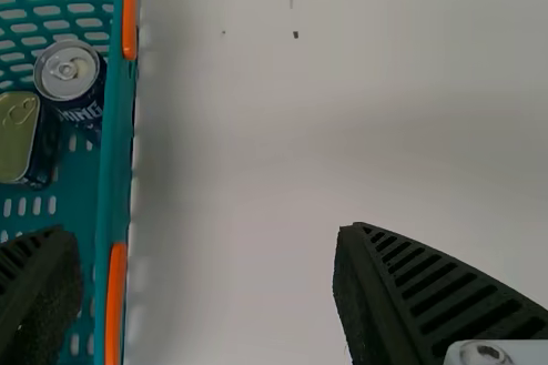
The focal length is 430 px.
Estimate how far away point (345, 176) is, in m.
0.31
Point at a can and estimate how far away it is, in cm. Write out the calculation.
Position in the image: (21, 148)
Opposite edges: (14, 184), (31, 92)
Size in the image = √((31 - 14)² + (184 - 92)²) = 94 px
True size ≈ 10.1 cm
Distance from the camera = focal length × true size / size in the image = 430 × 10.1 / 94 = 46.2 cm
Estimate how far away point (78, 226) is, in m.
0.47
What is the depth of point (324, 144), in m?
0.32
